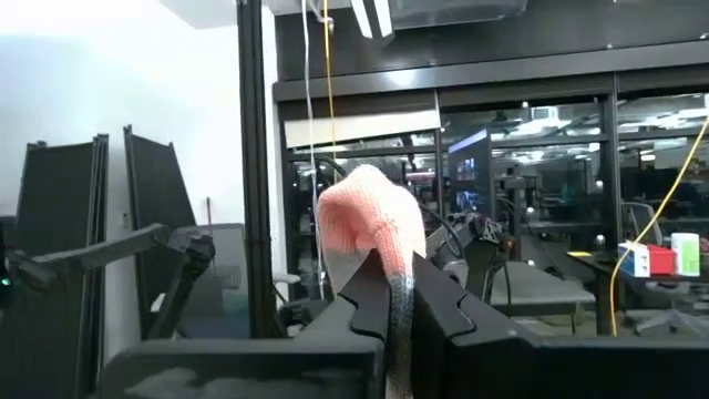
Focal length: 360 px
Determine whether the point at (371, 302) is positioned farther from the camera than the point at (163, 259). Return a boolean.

false

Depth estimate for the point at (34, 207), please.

Maybe 7.9 feet.

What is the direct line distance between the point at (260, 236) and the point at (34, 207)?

Somewhere around 8.8 feet.

